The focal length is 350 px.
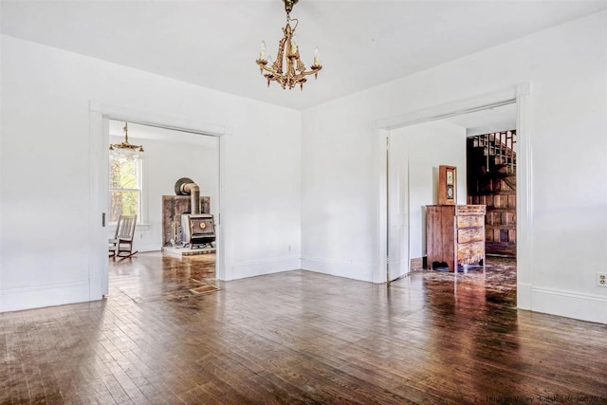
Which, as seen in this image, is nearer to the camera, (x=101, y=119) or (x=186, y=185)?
(x=101, y=119)

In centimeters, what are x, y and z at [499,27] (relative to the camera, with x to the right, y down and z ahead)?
(187, -167, 337)

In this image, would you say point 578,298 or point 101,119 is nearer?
point 578,298

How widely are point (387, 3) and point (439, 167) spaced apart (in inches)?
157

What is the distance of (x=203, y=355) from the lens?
2465mm

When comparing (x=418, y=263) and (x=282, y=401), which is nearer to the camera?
(x=282, y=401)

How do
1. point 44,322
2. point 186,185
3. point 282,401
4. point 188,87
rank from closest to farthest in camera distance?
point 282,401 → point 44,322 → point 188,87 → point 186,185

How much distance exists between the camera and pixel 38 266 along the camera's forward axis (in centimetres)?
369

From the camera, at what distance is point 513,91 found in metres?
3.63

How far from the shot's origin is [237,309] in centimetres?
363

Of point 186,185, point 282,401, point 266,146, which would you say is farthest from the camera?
point 186,185

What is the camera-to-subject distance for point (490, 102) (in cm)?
380

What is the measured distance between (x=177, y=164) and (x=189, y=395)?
8.12 meters

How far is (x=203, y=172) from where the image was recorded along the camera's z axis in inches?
384

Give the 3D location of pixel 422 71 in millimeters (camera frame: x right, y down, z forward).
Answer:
(1488, -1636, 4406)

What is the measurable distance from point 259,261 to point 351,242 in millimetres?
1478

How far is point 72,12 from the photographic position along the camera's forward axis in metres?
3.13

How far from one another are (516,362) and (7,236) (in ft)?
15.0

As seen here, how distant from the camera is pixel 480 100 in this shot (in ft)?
12.7

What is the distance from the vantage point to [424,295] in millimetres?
4184

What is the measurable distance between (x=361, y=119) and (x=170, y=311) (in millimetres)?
3606

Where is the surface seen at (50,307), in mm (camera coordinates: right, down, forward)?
(-2624, 1093, 3660)

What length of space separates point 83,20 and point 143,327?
9.34 ft
